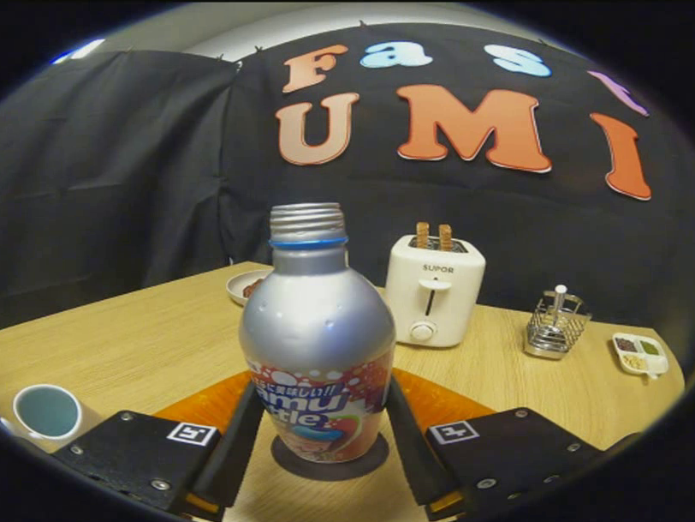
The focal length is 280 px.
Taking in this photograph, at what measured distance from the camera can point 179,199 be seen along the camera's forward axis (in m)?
0.781

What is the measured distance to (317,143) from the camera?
2.380 ft

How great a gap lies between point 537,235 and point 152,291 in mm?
895

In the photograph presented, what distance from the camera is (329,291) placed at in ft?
0.323

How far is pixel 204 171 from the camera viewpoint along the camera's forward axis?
2.744 ft

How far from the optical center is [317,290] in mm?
98

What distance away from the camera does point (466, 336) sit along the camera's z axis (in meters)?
0.428

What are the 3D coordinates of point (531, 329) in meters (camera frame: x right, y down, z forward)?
(0.306, 0.121, 0.376)

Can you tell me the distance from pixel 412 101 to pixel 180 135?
2.386 ft

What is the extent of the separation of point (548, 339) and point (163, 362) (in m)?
0.582

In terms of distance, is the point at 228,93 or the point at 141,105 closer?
the point at 141,105

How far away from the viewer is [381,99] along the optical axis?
608 mm

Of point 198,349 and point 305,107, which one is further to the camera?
point 305,107

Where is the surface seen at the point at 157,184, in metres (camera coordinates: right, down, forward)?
(-0.587, -0.289, 0.704)

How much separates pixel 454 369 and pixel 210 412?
13.52 inches

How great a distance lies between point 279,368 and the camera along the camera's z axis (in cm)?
9.1

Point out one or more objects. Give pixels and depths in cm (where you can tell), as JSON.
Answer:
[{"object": "dark round coaster", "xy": [329, 470]}, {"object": "bottle", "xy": [317, 347], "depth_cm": 8.9}, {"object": "orange mat", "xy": [447, 401], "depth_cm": 10.3}]

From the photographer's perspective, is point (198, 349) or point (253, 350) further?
point (198, 349)
